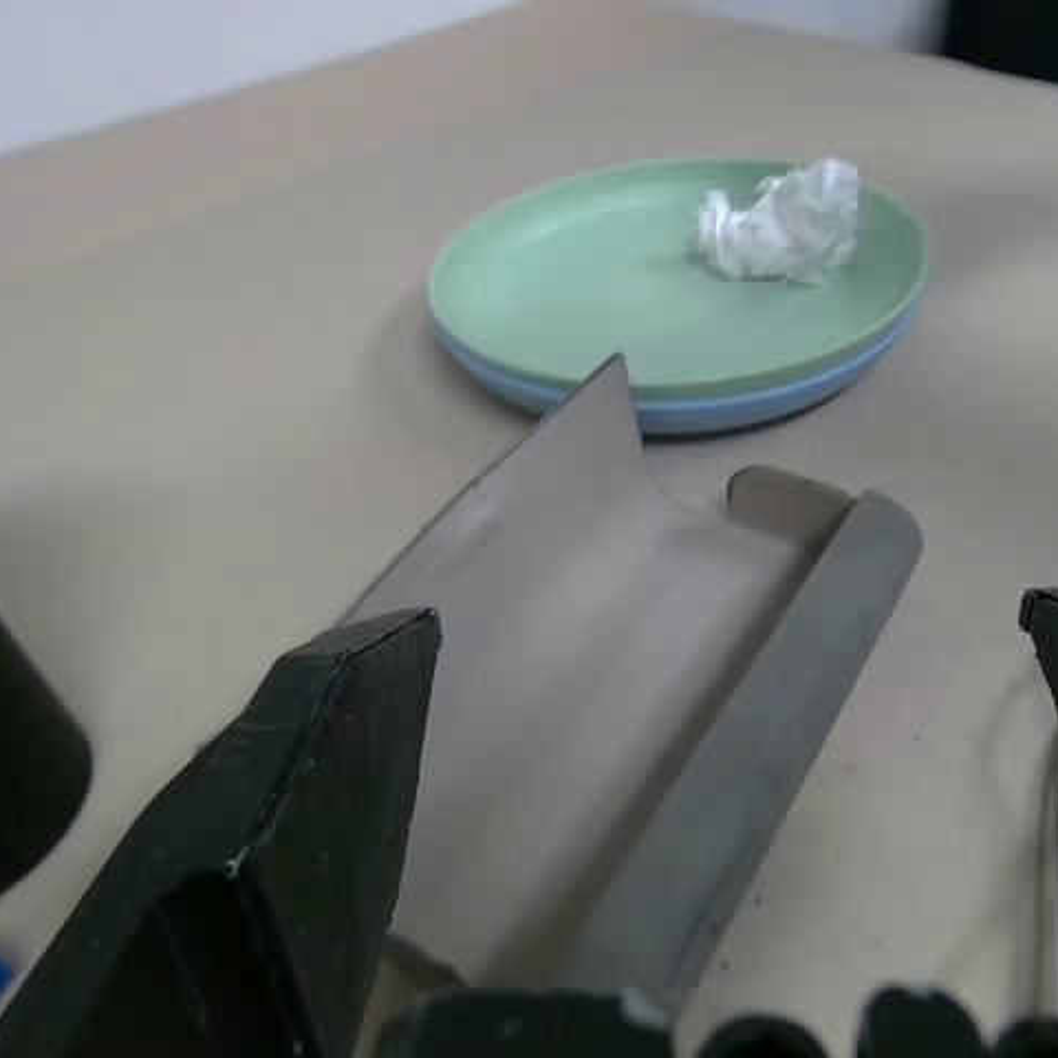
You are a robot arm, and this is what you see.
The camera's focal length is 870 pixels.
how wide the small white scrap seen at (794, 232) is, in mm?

39 mm, roughly.

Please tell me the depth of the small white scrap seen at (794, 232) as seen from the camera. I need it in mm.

It's 349 mm away.

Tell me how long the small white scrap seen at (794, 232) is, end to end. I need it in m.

Looks like 0.069 m.

